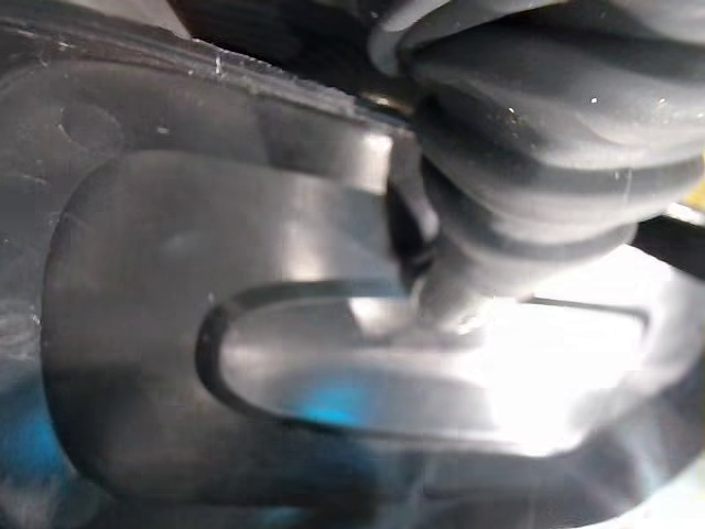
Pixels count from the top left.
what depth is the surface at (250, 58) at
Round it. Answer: 11 cm.
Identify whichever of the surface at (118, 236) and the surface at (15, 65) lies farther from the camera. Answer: The surface at (118, 236).
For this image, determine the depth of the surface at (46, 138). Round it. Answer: 11 cm.
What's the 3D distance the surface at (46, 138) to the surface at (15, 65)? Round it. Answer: 2 cm.
